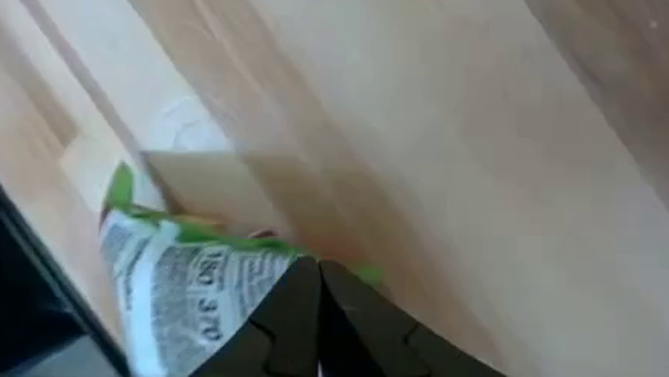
> How much larger is the depth of point (107,281) than that of point (305,181)?
0.071 m.
> I'm wondering how far point (542,11) is from point (305,181).
0.074 m.
> Taking depth into account, what's the distance between point (342,154) and point (603,167)?
0.062 m.
> Find the depth of point (342,154).
0.141 m.
> How much distance separates the camera from point (633,39)?
0.104 m.
> Give me the range from the camera to point (54,16).
0.170 m.
> Kindly provide the distance between point (633,39) and point (107,281).
0.213 m.
